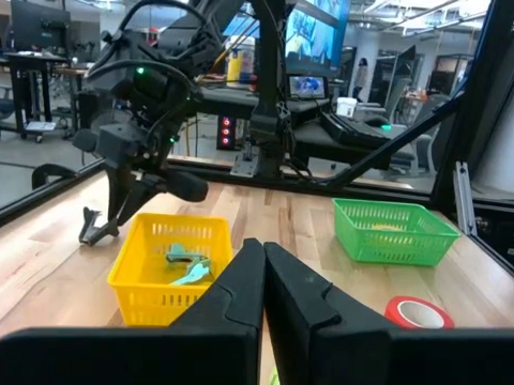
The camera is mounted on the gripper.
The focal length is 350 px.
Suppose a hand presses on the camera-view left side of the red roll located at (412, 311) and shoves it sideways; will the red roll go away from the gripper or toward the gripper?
Away from the gripper.
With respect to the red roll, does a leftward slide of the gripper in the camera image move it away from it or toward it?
Away from it.
